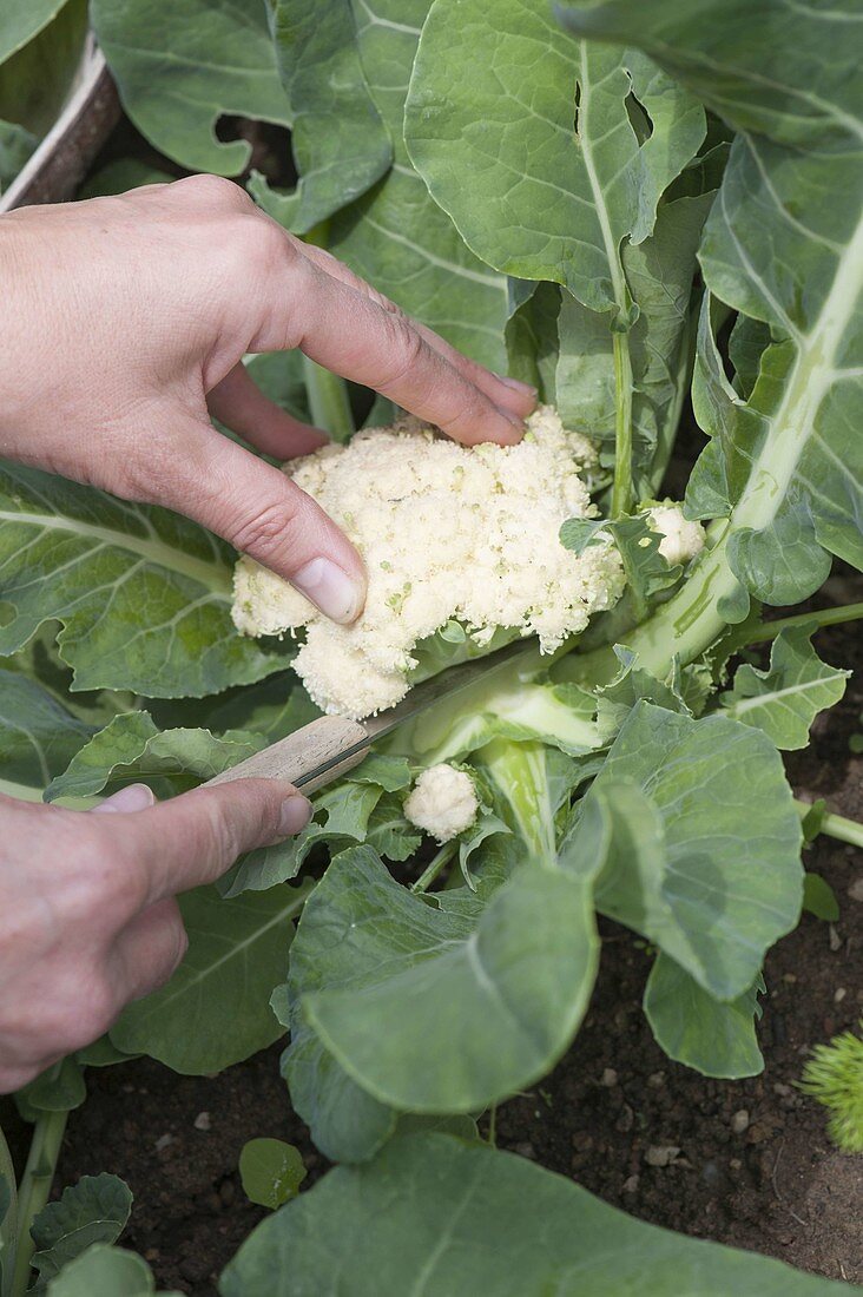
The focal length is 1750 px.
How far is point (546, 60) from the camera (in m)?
0.510
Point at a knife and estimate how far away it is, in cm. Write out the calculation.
Pixel: (356, 738)
Edges: (205, 785), (535, 645)
Span in the image = √((535 - 205)² + (785 - 645)²) = 358 px
Actual span ≈ 10.9 cm
Depth = focal length × actual span / span in the image = 1750 × 10.9 / 358 = 53.3 cm
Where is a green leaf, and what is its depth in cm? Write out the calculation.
Pixel: (442, 982)
Edges: (290, 985), (593, 976)
Span in the image = √((593 - 290)² + (985 - 976)²) = 303 px
Actual span ≈ 7.0 cm
Depth = focal length × actual span / span in the image = 1750 × 7.0 / 303 = 40.4 cm
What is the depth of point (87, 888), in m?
0.432
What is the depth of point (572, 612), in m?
0.525
